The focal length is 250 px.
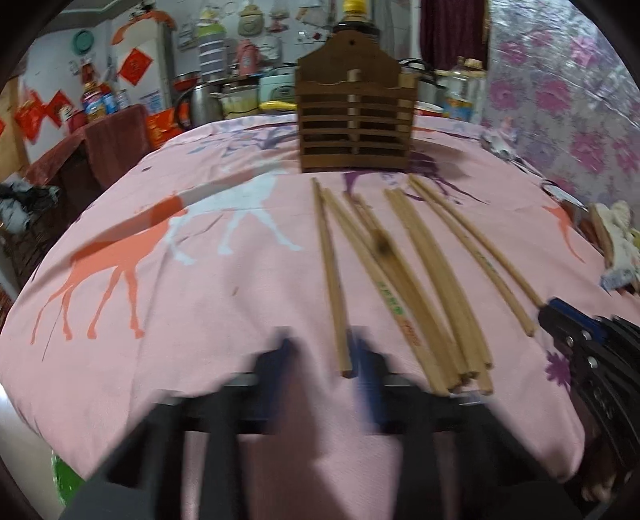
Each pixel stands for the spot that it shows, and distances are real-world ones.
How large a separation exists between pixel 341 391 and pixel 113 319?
6.57 inches

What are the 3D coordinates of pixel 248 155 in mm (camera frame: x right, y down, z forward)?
(-114, -183, 341)

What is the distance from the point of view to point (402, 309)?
14.2cm

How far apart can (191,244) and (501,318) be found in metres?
0.247

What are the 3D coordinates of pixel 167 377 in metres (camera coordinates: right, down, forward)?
(-0.085, 0.058, 0.107)

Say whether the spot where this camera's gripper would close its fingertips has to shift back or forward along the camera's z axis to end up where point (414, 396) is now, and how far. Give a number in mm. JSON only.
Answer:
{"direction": "back", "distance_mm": 62}

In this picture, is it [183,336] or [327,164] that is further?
[327,164]

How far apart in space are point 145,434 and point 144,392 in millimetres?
76

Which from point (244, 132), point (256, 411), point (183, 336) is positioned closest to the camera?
point (256, 411)

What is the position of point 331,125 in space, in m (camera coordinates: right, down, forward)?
(0.011, -0.174, 0.255)

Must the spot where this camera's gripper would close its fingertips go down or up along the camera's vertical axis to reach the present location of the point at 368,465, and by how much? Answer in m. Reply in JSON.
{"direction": "down", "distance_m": 0.047}

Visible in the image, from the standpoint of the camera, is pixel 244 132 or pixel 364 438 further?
pixel 244 132

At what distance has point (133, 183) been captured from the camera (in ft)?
1.076

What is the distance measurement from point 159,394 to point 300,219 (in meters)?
0.173

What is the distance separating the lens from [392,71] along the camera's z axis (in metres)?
0.241

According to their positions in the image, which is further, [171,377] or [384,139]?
[384,139]

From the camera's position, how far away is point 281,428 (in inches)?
3.69

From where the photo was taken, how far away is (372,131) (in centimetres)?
25.8

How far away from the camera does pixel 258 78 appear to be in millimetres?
1560

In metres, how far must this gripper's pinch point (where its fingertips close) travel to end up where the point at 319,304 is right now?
0.022

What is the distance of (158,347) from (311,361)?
93 millimetres

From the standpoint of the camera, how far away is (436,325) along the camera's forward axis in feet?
0.434

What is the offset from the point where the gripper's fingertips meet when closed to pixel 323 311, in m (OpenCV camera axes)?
(0.001, -0.012, 0.012)

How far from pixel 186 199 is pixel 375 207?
207mm

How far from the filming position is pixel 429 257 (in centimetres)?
17.3

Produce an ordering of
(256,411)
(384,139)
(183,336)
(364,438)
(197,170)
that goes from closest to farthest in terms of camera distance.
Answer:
(256,411) → (364,438) → (183,336) → (384,139) → (197,170)

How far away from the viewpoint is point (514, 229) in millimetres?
205
